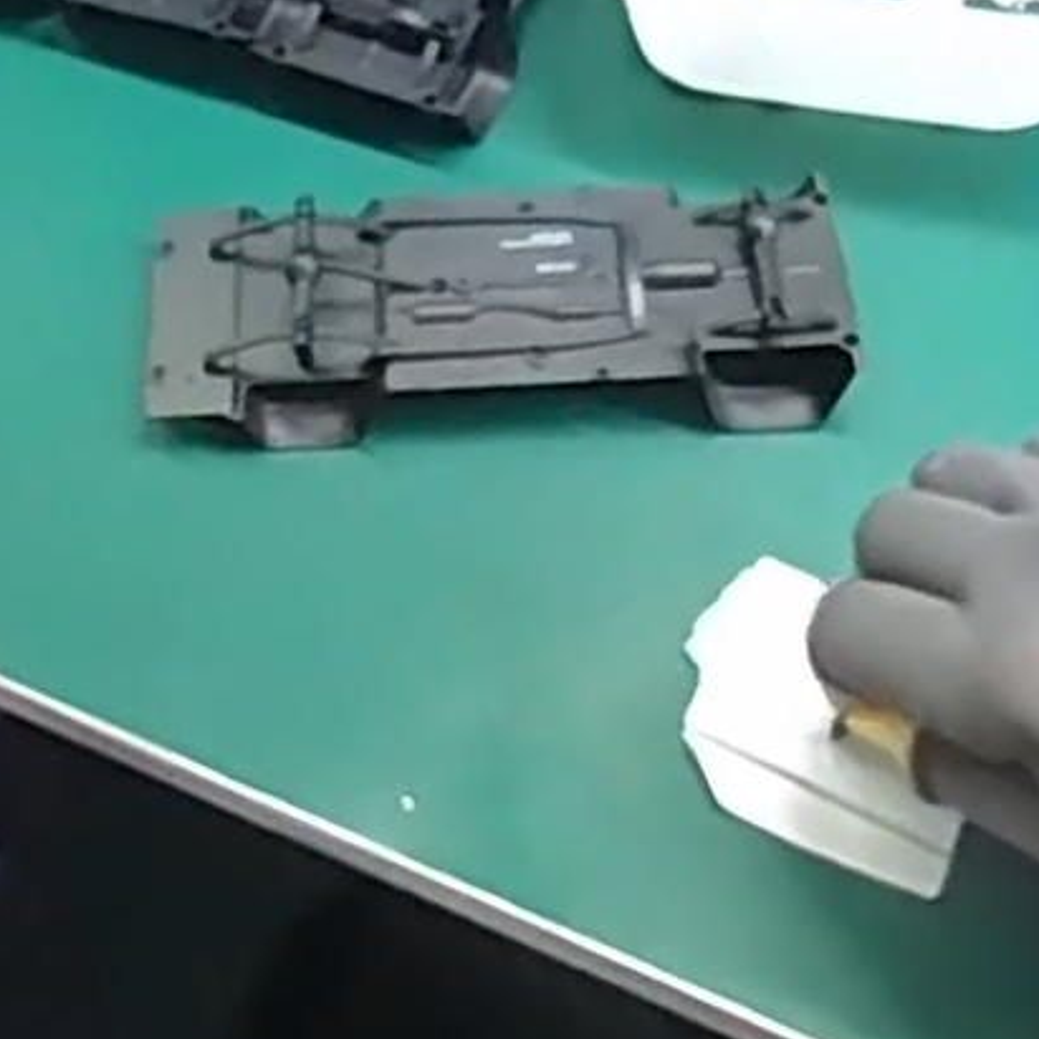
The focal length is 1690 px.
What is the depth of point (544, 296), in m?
0.468
